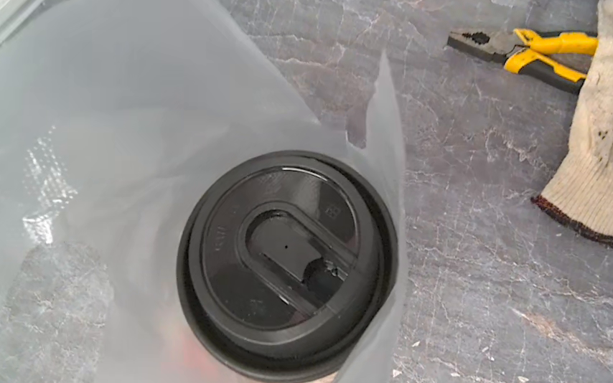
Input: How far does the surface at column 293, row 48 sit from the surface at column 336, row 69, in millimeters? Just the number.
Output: 44
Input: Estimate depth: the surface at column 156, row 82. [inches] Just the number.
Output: 17.1
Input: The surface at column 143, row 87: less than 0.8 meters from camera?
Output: Yes.
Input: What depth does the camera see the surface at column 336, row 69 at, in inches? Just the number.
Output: 16.7
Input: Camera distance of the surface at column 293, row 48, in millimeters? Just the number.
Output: 436
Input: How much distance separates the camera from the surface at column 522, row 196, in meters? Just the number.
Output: 0.373
